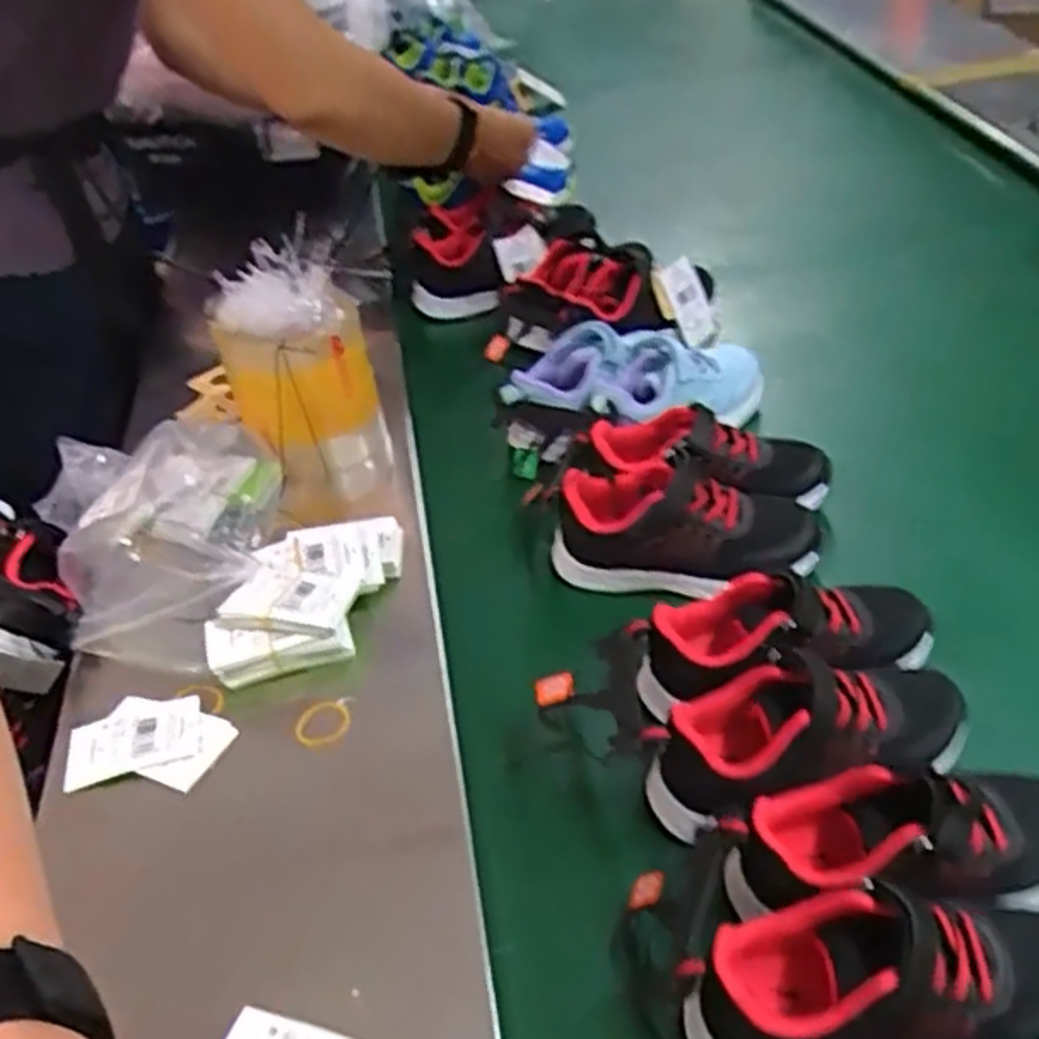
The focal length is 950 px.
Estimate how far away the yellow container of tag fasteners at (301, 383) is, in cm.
76.0
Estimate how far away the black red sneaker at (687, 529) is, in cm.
68.8
